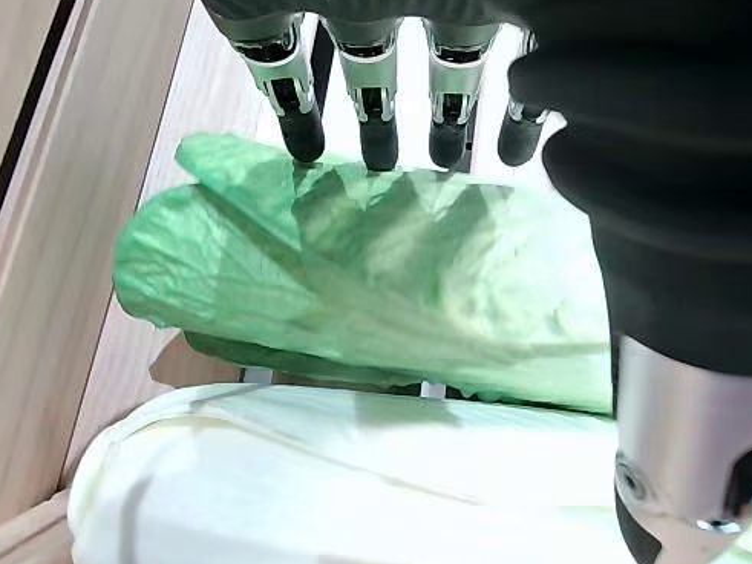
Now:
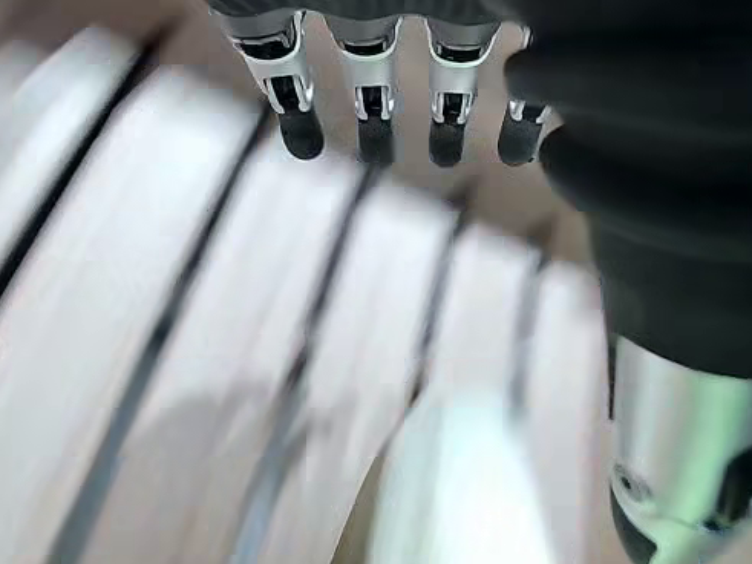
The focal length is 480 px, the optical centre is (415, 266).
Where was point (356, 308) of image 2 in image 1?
hidden
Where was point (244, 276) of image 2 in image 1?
hidden
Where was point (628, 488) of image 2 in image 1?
on the gripper
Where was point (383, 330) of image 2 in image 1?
hidden
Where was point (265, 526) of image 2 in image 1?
hidden
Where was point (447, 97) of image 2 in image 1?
on the gripper
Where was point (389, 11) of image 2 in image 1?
on the gripper
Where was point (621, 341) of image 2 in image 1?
on the gripper
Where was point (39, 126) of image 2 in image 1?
out of view
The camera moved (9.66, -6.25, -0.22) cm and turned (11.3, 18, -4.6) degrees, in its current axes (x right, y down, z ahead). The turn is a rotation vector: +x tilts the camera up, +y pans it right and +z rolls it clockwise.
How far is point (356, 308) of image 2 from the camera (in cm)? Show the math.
Match in image 1: hidden, so can't triangulate
Estimated depth ≈ 32.8 cm
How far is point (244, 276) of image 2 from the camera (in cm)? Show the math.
Match in image 1: hidden, so can't triangulate
Estimated depth ≈ 30.0 cm
